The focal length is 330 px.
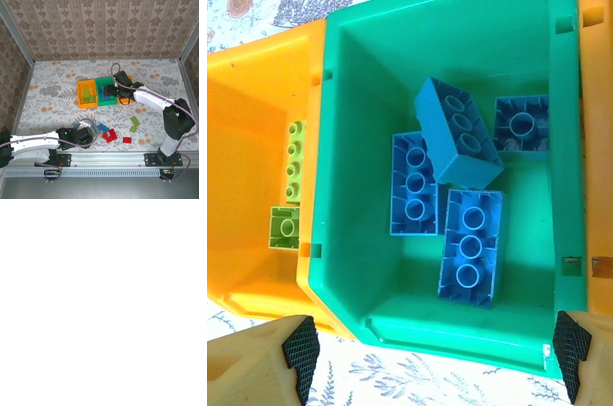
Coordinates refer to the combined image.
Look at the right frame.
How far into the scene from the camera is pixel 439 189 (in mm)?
192

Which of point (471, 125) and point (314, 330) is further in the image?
point (471, 125)

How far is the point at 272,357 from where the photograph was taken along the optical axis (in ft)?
0.237

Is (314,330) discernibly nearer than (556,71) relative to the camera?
Yes

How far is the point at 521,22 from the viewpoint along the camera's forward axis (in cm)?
15.4

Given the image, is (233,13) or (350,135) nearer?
(350,135)

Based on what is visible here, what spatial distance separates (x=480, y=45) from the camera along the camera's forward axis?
17.5 centimetres

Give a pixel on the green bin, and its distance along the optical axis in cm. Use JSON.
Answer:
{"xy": [531, 212], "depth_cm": 18.8}

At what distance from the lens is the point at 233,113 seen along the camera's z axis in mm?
248

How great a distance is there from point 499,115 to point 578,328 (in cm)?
13.2

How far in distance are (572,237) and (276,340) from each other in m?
0.095

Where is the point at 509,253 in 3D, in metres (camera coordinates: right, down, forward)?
(0.059, 0.030, 0.191)

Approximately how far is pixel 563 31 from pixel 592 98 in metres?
0.030

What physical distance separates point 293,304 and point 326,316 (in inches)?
1.58

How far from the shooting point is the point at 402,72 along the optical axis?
20.8 centimetres

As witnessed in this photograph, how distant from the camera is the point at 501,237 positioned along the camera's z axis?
7.05 inches

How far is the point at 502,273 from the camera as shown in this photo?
0.612 ft

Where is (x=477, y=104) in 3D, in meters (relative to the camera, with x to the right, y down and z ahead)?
(0.044, -0.063, 0.209)
